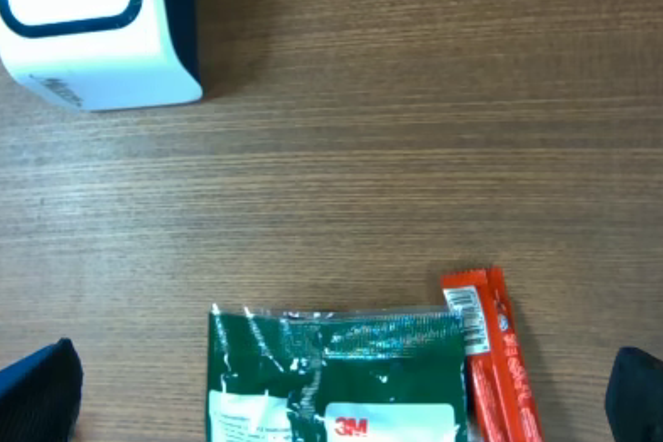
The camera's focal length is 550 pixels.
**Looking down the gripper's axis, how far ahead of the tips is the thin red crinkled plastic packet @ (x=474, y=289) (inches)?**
5.9in

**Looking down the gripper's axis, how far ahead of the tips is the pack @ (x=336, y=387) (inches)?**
4.8in

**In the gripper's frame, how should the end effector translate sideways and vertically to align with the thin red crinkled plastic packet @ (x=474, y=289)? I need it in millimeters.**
right by 64mm, down by 94mm

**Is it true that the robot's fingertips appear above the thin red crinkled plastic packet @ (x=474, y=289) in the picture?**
no

